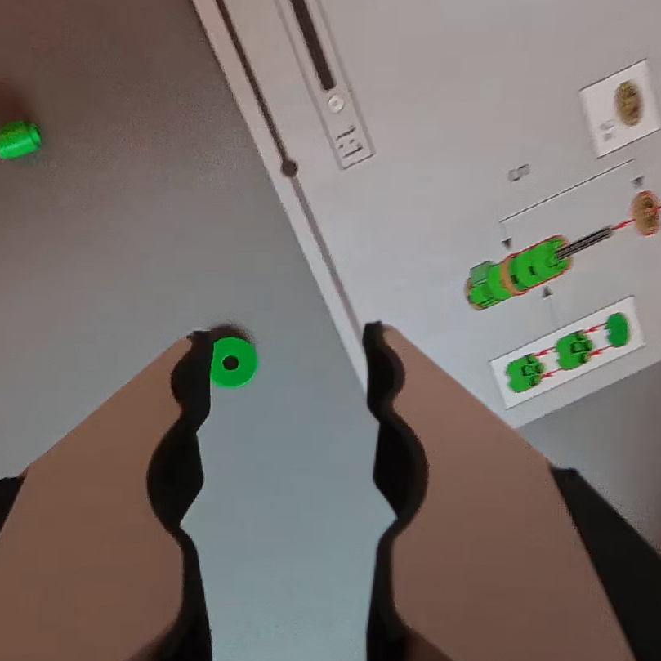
Query: Depth reading at pixel (x=321, y=402)? Answer in a sentence.
Result: From the lens, pixel (x=321, y=402) is about 207 mm away.
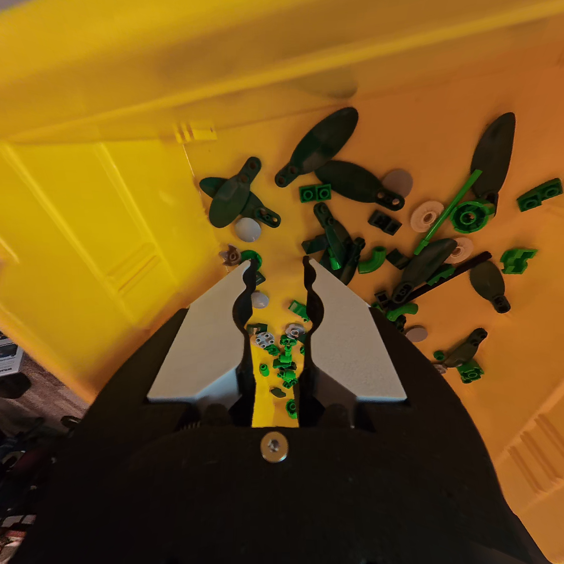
Query: Depth reading at pixel (x=157, y=178)? Answer in a sentence.
Result: From the lens, pixel (x=157, y=178) is about 104 mm away.
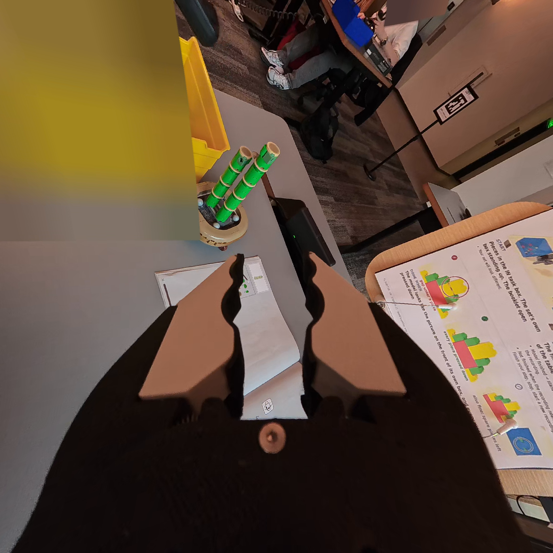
Query: Depth reading at pixel (x=515, y=170)? Answer in a sentence.
Result: From the lens, pixel (x=515, y=170) is about 3089 mm away.
